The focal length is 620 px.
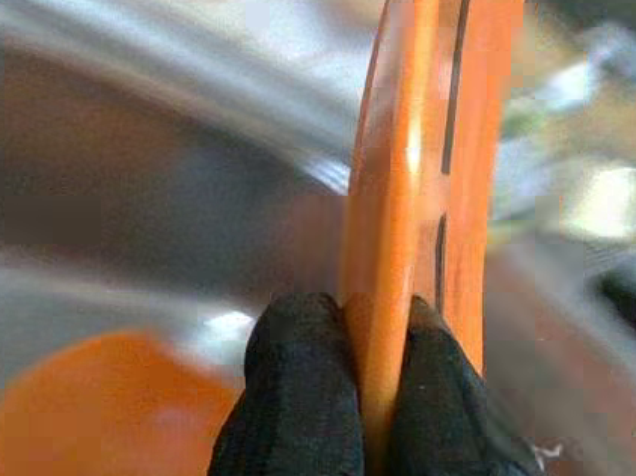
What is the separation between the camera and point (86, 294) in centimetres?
38.6

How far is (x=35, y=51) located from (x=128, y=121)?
0.060 metres

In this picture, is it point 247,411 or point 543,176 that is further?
point 543,176

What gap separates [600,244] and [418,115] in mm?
566

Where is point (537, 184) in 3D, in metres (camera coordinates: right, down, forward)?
(0.166, -0.040, 0.469)

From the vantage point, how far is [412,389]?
0.228ft

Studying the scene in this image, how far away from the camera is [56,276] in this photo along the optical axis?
37.3 centimetres

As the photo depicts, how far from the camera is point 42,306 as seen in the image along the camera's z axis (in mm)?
364

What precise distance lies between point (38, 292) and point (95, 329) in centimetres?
4.2

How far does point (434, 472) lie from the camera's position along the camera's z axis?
5.9 cm

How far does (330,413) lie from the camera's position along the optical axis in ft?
0.211

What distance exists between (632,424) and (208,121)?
0.345 meters

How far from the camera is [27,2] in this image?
32.6 centimetres

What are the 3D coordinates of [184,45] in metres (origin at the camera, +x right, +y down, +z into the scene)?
(-0.086, -0.123, 0.396)

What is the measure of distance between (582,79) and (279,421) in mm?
456

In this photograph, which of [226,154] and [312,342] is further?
[226,154]

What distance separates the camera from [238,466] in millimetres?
61

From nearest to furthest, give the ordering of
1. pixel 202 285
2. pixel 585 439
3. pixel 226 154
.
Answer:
pixel 585 439, pixel 226 154, pixel 202 285

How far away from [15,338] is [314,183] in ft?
0.690

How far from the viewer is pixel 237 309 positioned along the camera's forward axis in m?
0.459

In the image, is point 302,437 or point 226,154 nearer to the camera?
point 302,437

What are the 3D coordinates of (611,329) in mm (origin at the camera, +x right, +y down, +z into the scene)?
(228, 72, 478)

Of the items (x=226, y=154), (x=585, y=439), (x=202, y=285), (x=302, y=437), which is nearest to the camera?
(x=302, y=437)
